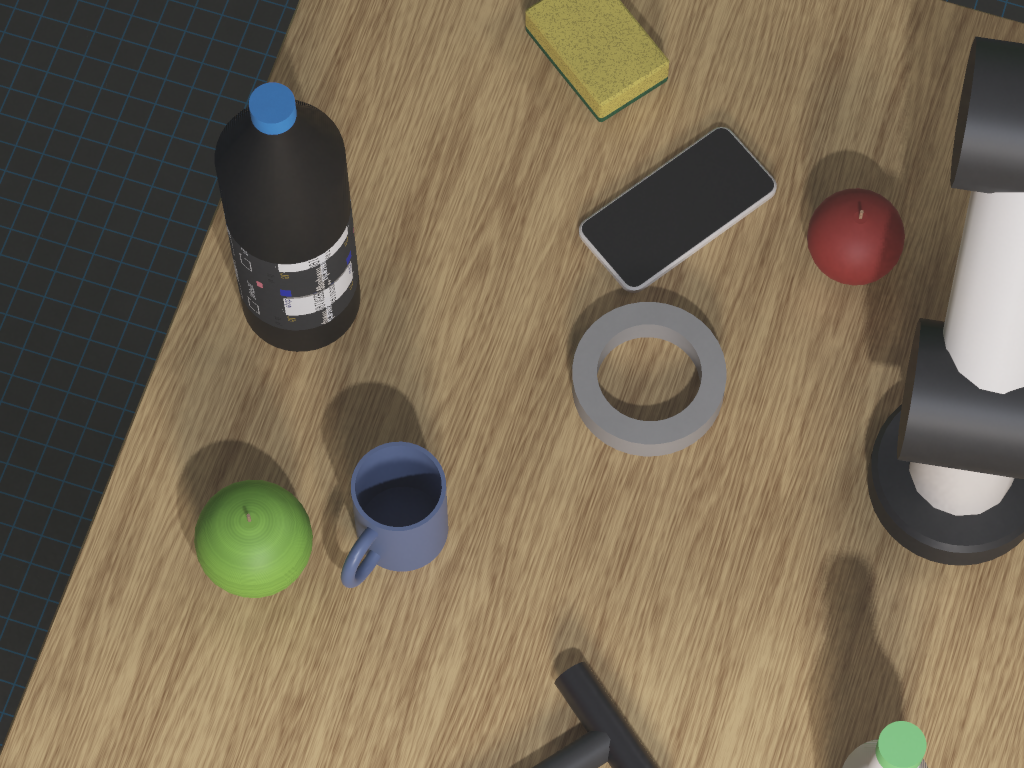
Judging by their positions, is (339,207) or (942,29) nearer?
(339,207)

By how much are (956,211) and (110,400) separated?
3.828 ft

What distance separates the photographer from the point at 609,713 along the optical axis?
2.201 meters

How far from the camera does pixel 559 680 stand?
87.22 inches

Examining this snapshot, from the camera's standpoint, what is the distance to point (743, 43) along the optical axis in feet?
7.969

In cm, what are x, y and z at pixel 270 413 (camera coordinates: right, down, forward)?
(-17.6, 2.1, 231.4)

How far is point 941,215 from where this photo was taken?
7.789 ft

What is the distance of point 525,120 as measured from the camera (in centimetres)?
240.4

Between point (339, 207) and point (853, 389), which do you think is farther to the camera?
point (853, 389)

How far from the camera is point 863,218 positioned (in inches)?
90.58

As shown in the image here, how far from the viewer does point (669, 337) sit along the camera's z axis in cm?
232.8

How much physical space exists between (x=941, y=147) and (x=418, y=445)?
0.459m

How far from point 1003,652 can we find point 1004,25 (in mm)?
502

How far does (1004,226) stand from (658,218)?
39.2 cm

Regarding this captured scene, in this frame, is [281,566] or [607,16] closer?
[281,566]

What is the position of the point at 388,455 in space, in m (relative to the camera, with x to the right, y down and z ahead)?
(-0.086, 0.050, 2.227)

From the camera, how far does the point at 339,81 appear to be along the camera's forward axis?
95.13 inches
